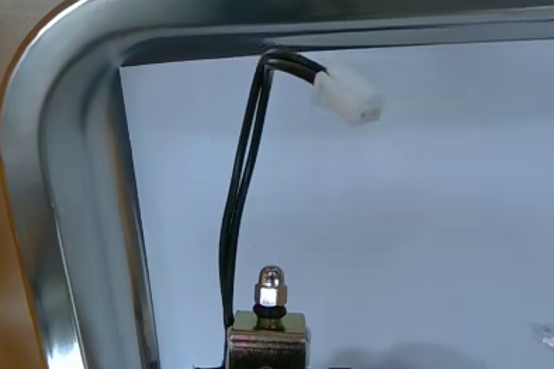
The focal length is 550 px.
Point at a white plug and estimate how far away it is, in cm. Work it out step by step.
Location: (348, 93)
Endpoints: (337, 113), (361, 77)
Span in the image = sqrt((361 - 337)**2 + (113 - 77)**2) = 43 px
True span ~ 1.2 cm
Depth = focal length * true span / span in the image = 550 * 1.2 / 43 = 15.3 cm
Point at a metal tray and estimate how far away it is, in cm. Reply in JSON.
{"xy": [61, 121], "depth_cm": 12.6}
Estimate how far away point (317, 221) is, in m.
0.166
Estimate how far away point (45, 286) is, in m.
0.135
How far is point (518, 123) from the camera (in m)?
0.160
